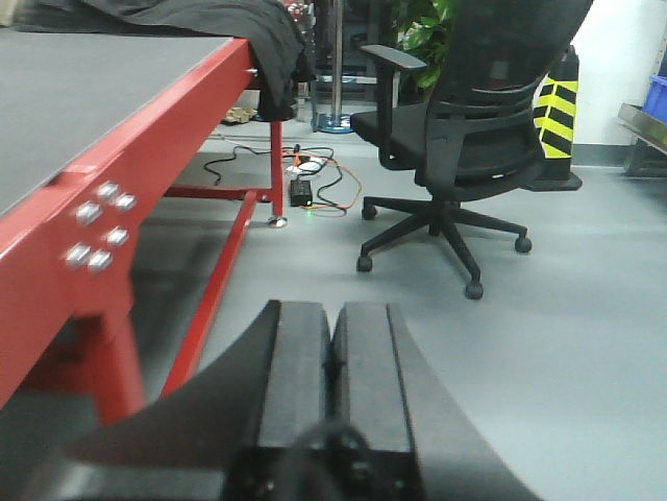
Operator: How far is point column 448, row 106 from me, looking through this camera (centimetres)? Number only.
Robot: 138.7
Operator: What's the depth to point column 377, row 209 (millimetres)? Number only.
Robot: 2263
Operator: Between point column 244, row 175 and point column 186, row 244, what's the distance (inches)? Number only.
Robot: 26.8
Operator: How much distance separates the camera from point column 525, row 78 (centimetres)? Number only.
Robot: 136.9
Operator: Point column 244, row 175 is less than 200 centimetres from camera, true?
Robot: No.
